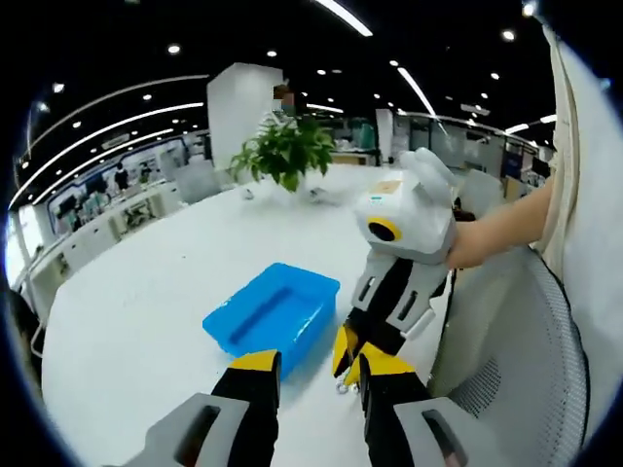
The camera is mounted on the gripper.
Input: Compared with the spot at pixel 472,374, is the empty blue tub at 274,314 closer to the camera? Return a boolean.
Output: False
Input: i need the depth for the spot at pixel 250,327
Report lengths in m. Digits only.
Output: 0.284
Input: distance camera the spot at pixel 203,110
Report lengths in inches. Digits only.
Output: 131.7
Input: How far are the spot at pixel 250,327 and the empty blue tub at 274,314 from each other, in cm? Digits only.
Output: 4.3
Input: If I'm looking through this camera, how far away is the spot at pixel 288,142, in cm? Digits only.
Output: 59.8
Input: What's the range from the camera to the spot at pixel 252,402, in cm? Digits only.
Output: 5.9
